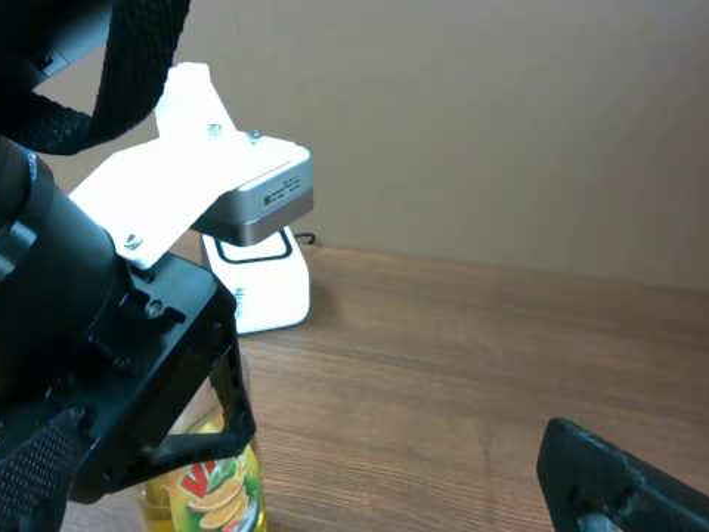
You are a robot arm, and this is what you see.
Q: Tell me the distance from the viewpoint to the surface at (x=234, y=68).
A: About 55.3 cm from the camera.
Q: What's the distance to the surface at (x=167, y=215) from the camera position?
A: Close to 14.1 cm.
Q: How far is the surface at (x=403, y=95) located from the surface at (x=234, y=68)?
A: My estimate is 20.1 cm.
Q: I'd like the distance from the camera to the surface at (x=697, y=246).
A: Around 59.6 cm.
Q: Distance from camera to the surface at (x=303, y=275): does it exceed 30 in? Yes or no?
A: no
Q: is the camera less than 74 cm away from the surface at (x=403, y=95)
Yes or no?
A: yes
